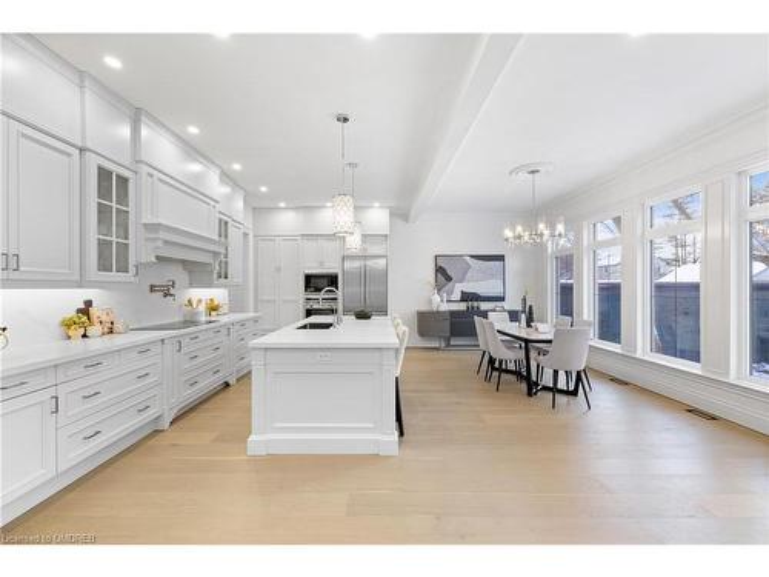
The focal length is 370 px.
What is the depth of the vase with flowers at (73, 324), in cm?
291.3
